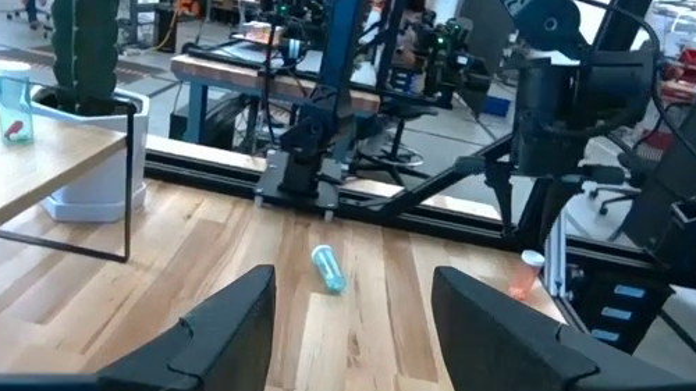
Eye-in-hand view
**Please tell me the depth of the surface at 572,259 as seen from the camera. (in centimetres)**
69.5 cm

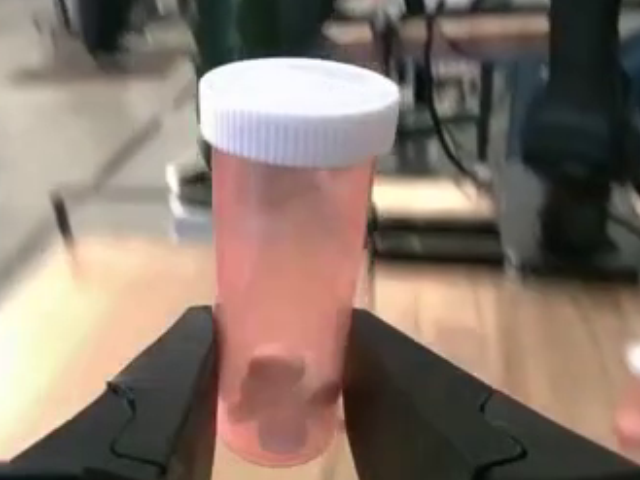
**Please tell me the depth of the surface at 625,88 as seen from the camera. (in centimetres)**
54.9 cm

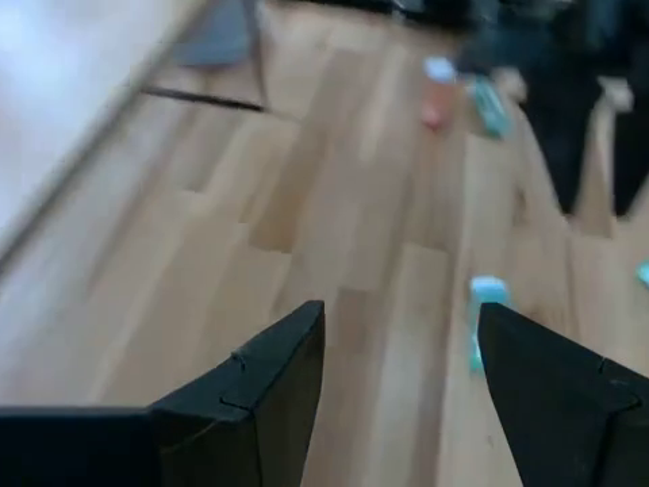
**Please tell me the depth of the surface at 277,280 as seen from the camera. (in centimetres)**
33.8 cm

